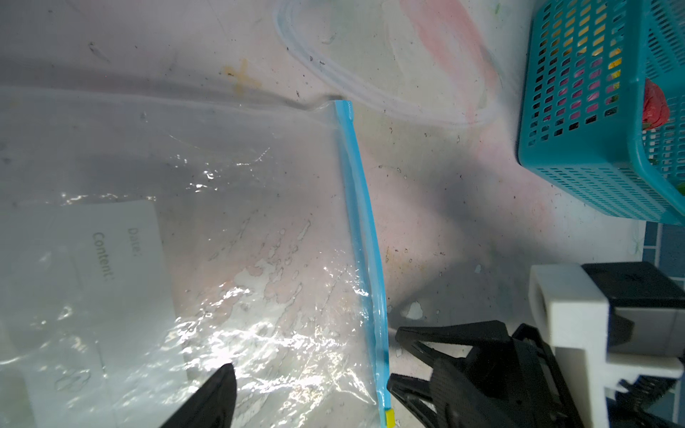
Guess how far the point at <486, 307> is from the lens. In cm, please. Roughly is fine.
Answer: around 28 centimeters
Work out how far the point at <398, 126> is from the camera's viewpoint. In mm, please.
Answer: around 219 millimeters
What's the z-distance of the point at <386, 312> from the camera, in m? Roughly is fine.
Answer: around 0.22 meters
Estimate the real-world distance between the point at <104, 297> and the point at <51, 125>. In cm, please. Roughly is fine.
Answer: around 9 centimeters
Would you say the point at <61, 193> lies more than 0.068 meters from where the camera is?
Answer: yes
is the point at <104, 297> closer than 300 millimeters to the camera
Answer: yes
